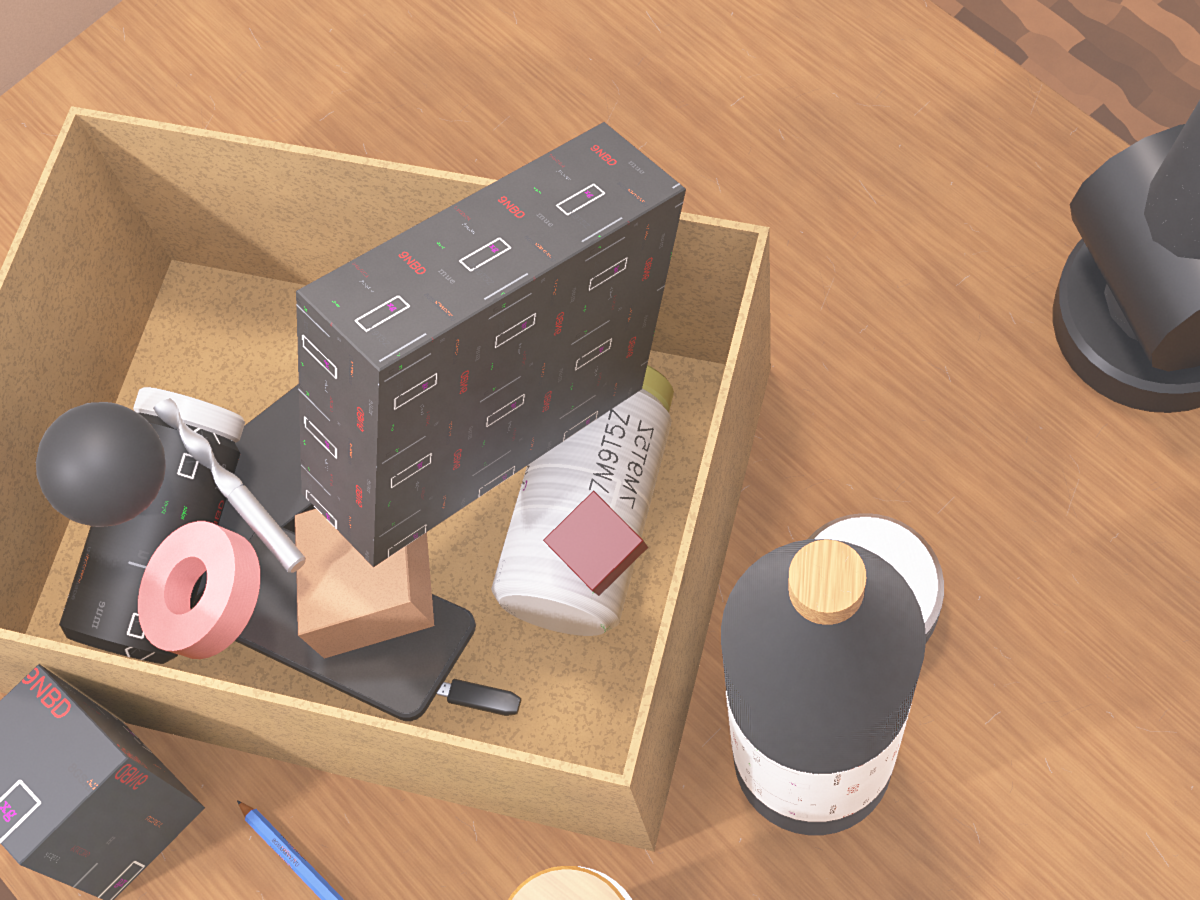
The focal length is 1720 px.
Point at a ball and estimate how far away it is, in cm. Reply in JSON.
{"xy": [100, 464], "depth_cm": 88.9}
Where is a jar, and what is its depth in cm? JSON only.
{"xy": [559, 487], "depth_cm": 95.2}
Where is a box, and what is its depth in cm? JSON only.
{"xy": [357, 591], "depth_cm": 92.7}
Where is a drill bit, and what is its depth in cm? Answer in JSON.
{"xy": [234, 490], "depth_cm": 93.1}
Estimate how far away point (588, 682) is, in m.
0.982
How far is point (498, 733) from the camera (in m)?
0.976
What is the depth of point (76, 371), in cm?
102.5
